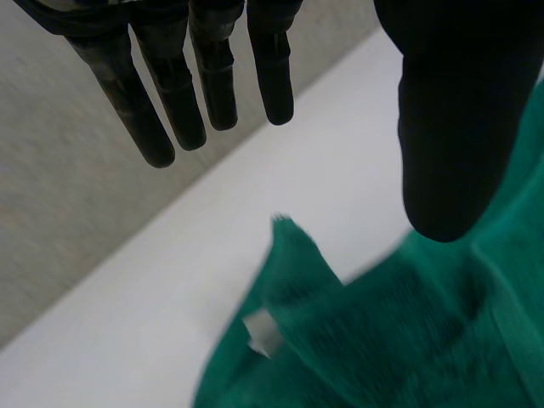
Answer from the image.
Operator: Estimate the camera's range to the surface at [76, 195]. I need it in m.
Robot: 0.560 m
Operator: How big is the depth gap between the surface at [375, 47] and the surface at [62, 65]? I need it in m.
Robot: 0.252 m
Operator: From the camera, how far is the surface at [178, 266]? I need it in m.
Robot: 0.482 m
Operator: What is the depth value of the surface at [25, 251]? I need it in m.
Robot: 0.535 m
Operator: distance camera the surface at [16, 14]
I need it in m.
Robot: 0.482 m
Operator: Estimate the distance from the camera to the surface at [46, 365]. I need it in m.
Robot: 0.431 m
